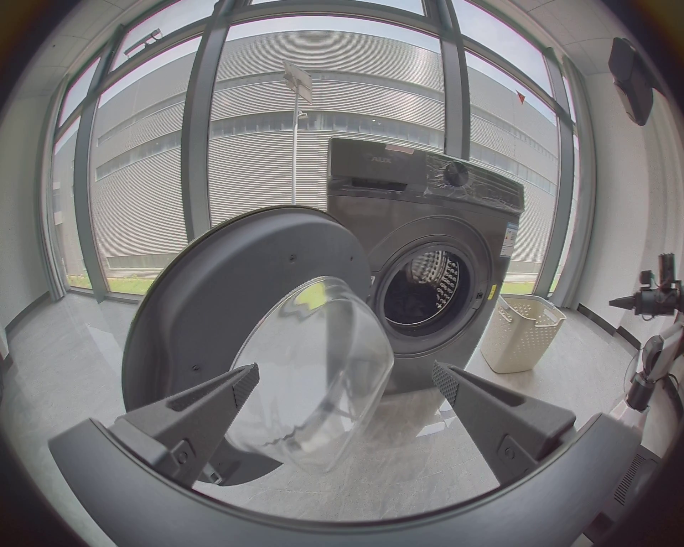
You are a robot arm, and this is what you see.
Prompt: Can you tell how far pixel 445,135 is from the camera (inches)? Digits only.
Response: 33.9

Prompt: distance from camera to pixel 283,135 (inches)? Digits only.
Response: 32.6

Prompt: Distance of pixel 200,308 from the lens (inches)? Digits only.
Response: 4.2

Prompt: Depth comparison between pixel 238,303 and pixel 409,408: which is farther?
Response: pixel 409,408

